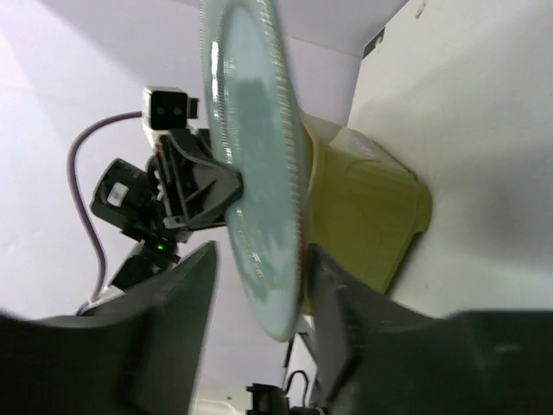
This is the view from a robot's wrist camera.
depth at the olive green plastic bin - 40.6 cm
